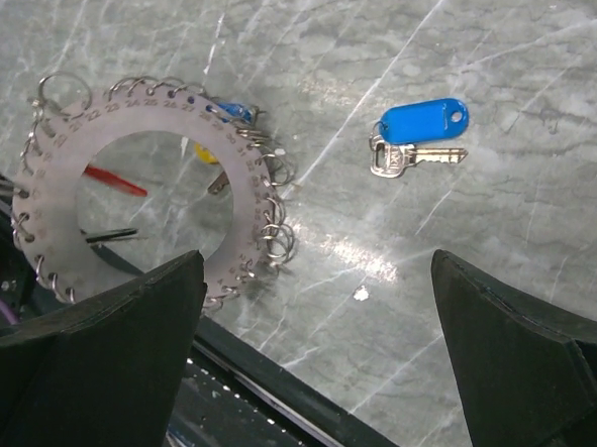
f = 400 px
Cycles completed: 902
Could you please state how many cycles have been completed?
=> 902 cycles
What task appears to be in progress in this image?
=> Handling or sorting tagged keys
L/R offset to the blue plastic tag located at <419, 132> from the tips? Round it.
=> 2 inches to the right
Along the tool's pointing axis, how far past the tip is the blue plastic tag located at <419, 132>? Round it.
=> about 4 inches
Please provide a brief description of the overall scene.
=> Two dark gripper fingers extend over a grey, marble-patterned surface. A flat ring-shaped piece with printed numbers and many small metal rings around its edge is on the left, with several small coloured items visible through and around it. A silver key attached to a bright blue tag lies separately on the surface.
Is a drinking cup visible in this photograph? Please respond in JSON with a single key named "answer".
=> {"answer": "no"}
